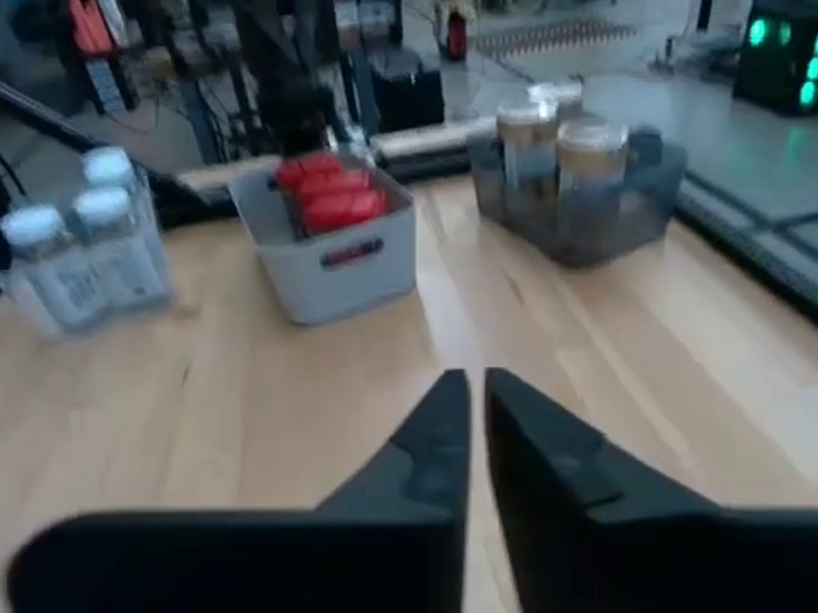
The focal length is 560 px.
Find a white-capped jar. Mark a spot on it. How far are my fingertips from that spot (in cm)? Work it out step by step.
Where the fingertips would meet: at (471, 403), depth ≈ 10.9 cm
White-capped jar: at (50, 255), depth ≈ 50.4 cm
Ahead = object depth − fingertip depth = 50.4 − 10.9 = 39.5 cm
Right of the fingertips ≈ -34.6 cm
Down from the fingertips ≈ -6.7 cm
Straight-line distance = √(ahead² + right² + down²) = √(39.5² + (-34.6)² + (-6.7)²) = 52.9 cm
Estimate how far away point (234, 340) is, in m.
0.47
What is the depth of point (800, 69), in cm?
314.2
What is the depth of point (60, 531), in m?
0.03
